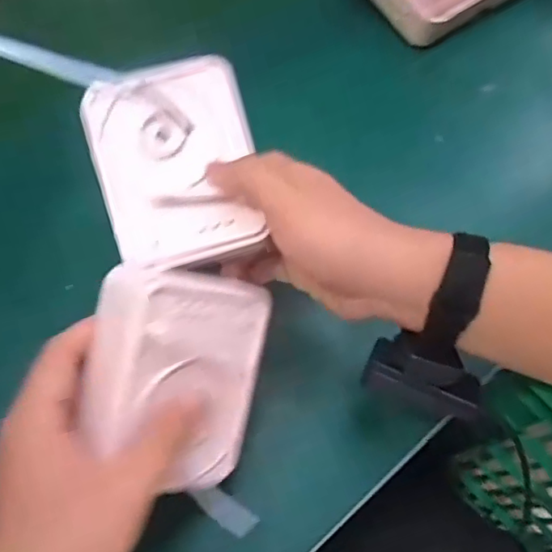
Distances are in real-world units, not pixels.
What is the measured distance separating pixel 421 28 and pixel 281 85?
33.7cm

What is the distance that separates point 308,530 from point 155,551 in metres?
0.11

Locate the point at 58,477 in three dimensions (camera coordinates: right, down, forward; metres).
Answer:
(-0.112, 0.104, 0.298)

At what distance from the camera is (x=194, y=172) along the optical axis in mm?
367

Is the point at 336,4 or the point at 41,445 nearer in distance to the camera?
the point at 41,445

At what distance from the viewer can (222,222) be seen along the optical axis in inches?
14.43

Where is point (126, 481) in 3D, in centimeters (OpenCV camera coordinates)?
(-7.9, 10.9, 30.6)

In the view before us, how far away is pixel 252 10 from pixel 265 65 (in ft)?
0.26

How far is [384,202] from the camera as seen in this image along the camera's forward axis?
85.4 centimetres

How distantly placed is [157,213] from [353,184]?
0.55m

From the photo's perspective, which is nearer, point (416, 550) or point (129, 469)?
point (129, 469)

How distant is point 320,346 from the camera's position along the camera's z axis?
0.50m

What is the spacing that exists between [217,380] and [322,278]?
88 millimetres

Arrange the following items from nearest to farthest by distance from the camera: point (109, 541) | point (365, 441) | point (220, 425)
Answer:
1. point (109, 541)
2. point (220, 425)
3. point (365, 441)

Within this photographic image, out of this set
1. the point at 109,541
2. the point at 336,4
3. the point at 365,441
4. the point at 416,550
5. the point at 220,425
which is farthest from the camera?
the point at 336,4

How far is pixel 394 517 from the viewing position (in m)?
0.68

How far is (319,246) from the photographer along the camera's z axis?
0.34 m

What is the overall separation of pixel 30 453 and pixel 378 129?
656 mm

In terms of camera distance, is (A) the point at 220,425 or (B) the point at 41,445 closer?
(B) the point at 41,445

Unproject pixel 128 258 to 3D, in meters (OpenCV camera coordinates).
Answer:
(-0.092, -0.011, 0.359)

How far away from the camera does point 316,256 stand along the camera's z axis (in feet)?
1.13

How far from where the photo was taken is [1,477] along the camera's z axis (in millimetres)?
295

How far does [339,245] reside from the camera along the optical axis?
34.1cm
